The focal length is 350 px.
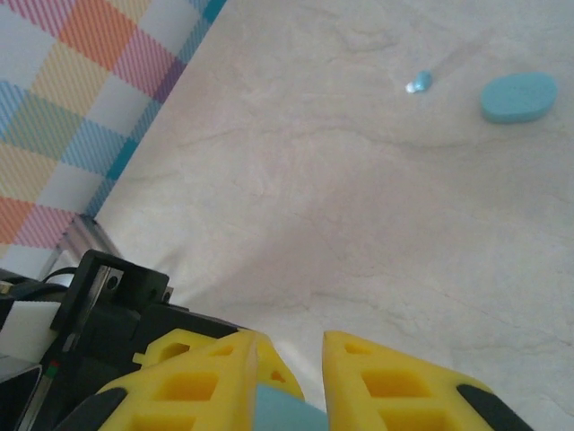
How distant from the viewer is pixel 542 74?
1.039ft

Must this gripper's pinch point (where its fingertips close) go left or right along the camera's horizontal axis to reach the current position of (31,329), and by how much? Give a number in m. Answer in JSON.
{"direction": "left", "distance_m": 0.092}

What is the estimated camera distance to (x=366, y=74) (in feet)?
1.41

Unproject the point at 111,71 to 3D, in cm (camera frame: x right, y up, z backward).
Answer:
(-28.4, 24.1, -57.9)

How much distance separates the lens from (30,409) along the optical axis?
12.6cm

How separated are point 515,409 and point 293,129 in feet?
1.22

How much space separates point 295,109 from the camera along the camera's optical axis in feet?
1.55

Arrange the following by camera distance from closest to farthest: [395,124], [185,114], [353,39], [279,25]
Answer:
1. [395,124]
2. [353,39]
3. [279,25]
4. [185,114]

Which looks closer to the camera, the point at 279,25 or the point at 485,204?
the point at 485,204

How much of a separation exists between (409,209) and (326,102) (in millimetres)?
176

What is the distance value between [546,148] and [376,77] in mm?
196

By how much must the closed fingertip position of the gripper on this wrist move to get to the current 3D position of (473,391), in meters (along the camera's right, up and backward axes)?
(0.032, 0.005, 0.032)

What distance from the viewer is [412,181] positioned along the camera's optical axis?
376 millimetres

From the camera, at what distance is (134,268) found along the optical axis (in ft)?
0.53

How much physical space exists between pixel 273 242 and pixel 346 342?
36.4 cm

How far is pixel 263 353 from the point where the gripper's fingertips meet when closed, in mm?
47

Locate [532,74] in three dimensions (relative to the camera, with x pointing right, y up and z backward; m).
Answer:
(0.229, 0.130, -0.321)

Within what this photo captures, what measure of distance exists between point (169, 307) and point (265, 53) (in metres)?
0.47

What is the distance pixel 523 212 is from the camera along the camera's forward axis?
0.32m

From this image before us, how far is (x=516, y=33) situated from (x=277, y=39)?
0.30 metres

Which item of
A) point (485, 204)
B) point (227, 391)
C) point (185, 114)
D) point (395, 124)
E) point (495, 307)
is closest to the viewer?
point (227, 391)

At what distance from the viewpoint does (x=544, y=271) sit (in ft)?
1.00

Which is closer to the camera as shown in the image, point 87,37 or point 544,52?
point 544,52

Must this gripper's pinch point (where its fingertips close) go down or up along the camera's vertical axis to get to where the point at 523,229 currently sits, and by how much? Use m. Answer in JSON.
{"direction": "up", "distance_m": 0.024}

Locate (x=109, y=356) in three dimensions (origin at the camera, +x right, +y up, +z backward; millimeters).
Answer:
(-65, -53, -131)

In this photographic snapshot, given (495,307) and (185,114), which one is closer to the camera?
(495,307)

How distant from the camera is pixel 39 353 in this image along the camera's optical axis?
130mm
